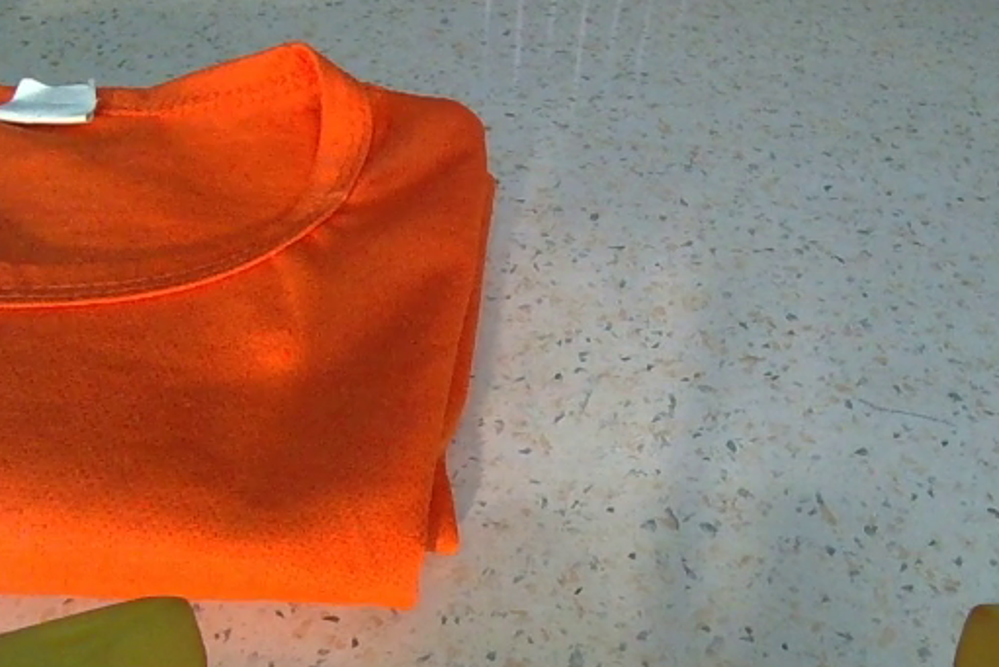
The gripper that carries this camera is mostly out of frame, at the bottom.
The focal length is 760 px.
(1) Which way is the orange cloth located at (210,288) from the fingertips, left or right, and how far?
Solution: 9.3 centimeters left.
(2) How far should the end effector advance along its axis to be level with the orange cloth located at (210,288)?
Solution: 11.0 centimeters.
